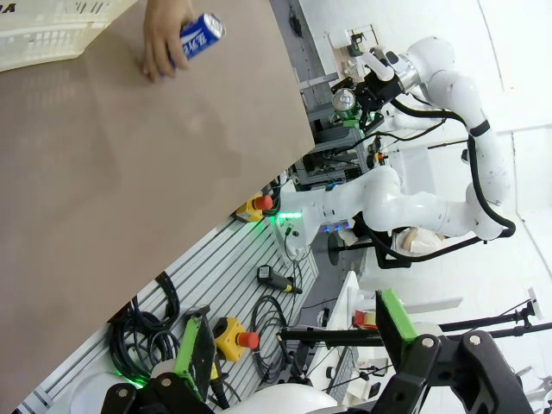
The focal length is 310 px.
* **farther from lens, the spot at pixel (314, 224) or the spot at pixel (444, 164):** the spot at pixel (444, 164)
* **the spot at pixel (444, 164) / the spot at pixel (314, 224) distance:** 326.2cm
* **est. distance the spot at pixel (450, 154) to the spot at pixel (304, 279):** 322.9cm
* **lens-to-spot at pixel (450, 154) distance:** 343.1cm
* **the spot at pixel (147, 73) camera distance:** 42.6cm
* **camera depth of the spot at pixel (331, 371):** 101.1cm
